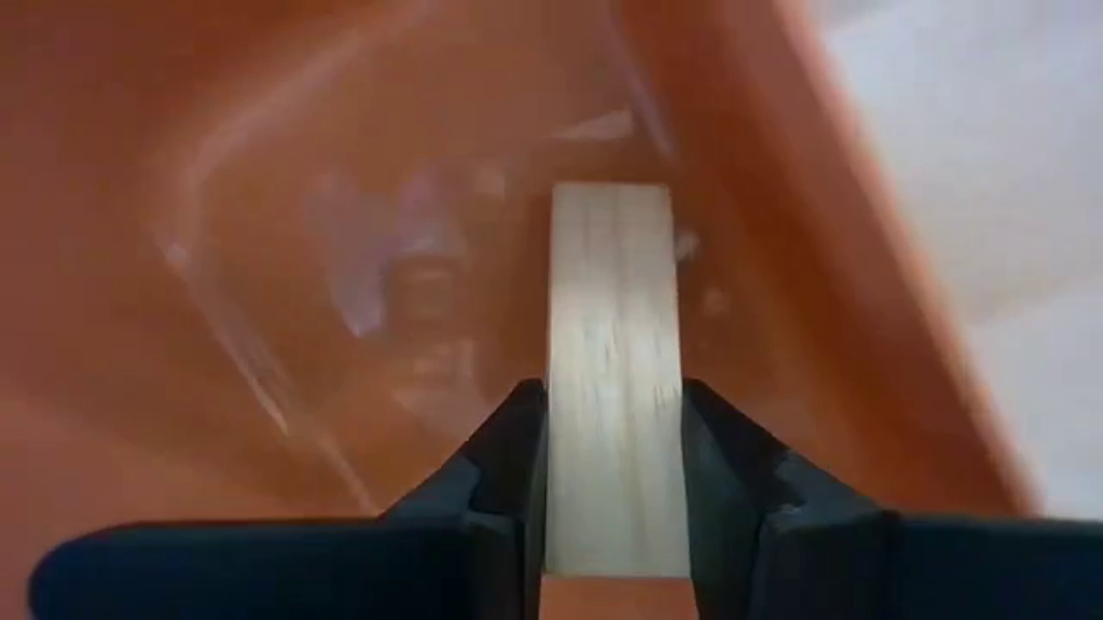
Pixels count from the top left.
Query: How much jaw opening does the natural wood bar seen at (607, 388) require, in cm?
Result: That'd be about 2.4 centimeters.
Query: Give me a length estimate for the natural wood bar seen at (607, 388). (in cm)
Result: Somewhere around 7.6 centimeters.
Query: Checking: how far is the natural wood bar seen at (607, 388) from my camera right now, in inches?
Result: Approximately 3.9 inches.
